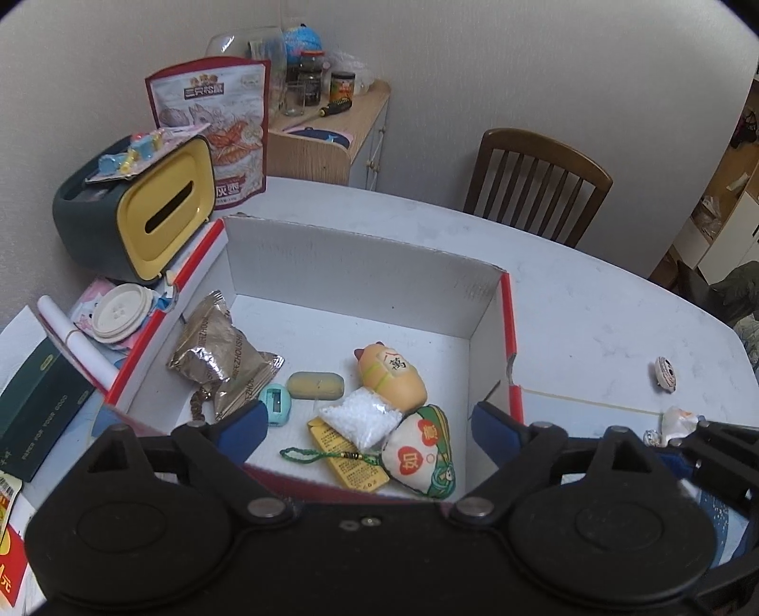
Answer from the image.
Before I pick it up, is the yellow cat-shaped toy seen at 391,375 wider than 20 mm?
yes
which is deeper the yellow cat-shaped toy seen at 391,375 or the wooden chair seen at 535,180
the wooden chair
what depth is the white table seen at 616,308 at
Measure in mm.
479 mm
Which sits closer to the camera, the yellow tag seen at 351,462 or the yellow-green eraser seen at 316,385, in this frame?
the yellow tag
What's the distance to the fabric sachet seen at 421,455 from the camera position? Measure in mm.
261 mm
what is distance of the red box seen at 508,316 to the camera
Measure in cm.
28.3 cm
